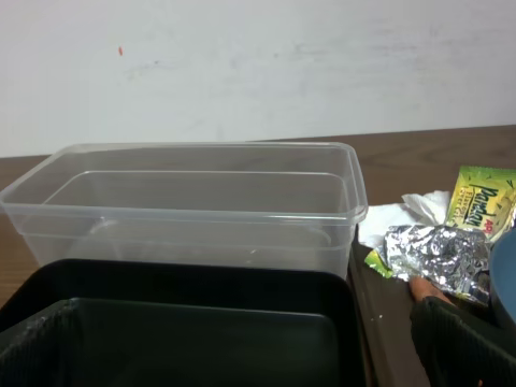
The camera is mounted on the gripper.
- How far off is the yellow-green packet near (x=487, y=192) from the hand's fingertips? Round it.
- 12 inches
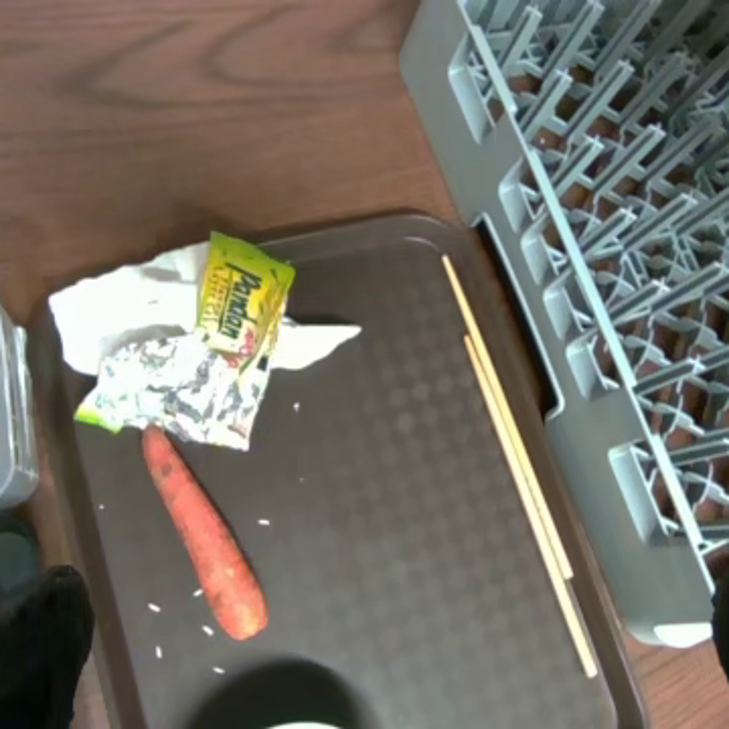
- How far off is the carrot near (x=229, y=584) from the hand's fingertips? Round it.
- 12 inches
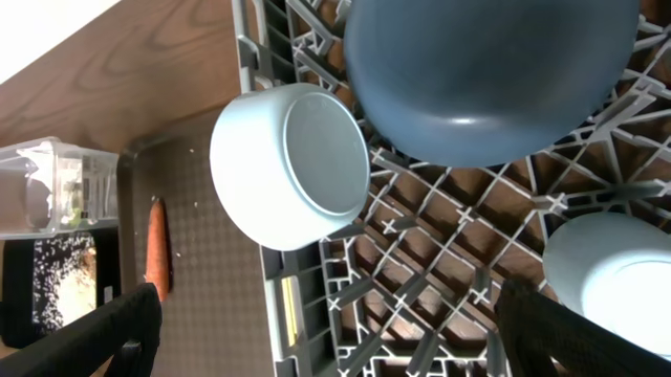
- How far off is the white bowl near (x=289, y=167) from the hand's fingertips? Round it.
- 4 inches
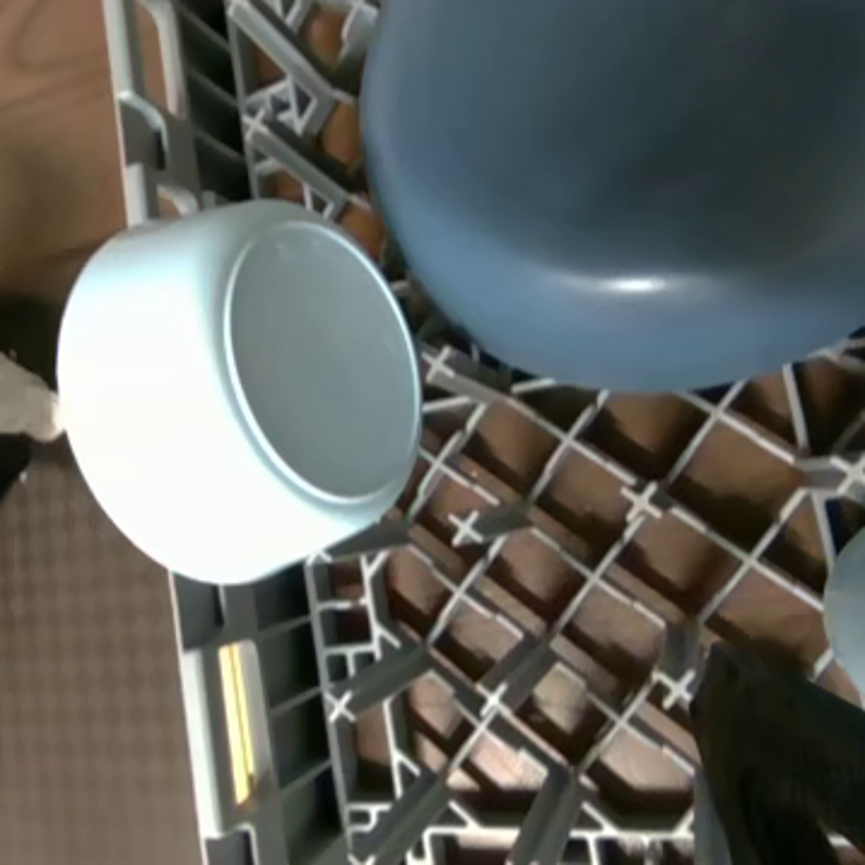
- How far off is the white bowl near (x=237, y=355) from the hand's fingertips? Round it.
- 4 inches
